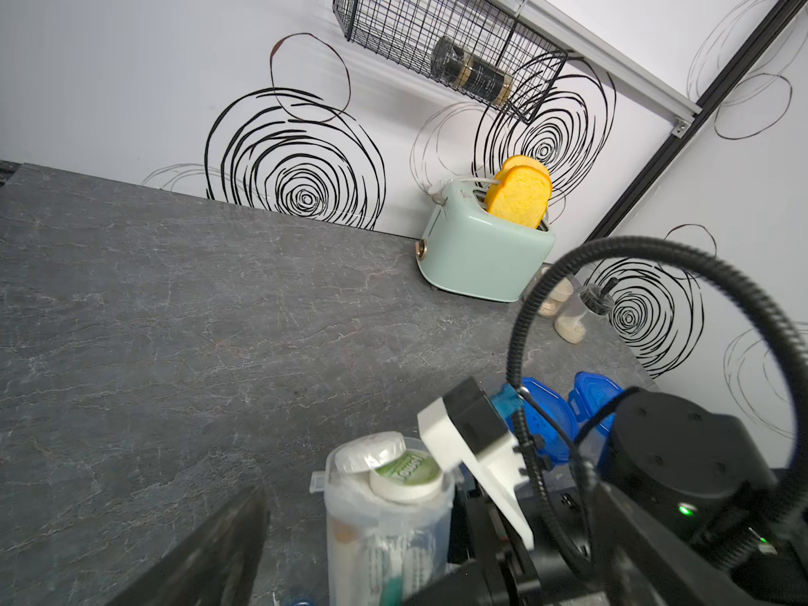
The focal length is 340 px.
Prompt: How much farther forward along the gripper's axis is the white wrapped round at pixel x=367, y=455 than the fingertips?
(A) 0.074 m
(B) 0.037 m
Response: A

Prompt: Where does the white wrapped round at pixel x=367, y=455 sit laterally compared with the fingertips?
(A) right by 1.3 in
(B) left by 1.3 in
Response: B

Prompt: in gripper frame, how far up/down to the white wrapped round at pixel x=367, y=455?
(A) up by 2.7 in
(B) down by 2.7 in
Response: B

